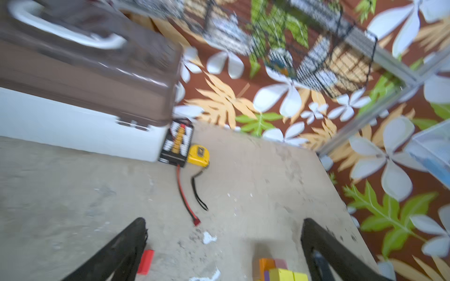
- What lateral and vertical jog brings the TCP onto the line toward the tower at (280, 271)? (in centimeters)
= 9.7 right, 22.0 down
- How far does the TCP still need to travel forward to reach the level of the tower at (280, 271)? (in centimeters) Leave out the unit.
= 8.2
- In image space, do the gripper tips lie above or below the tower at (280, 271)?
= above
